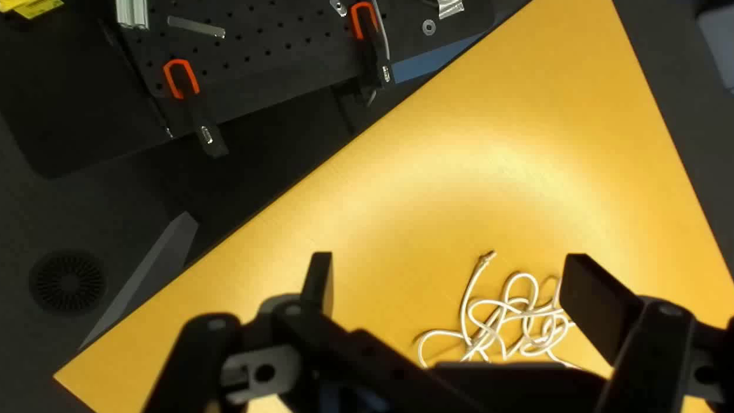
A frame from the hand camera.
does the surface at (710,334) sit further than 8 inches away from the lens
no
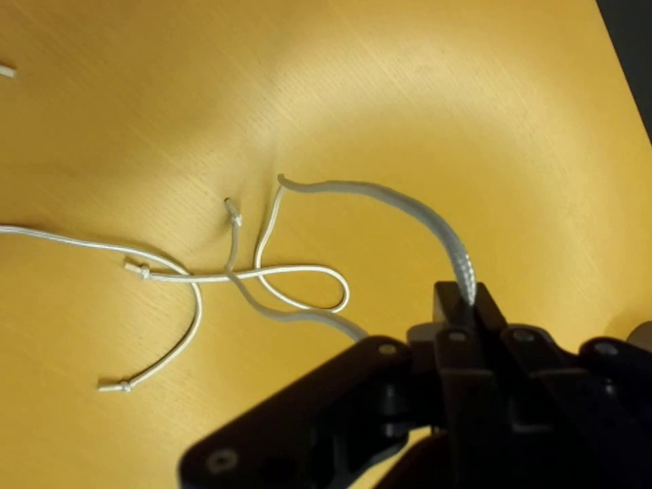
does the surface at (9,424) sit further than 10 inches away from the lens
yes
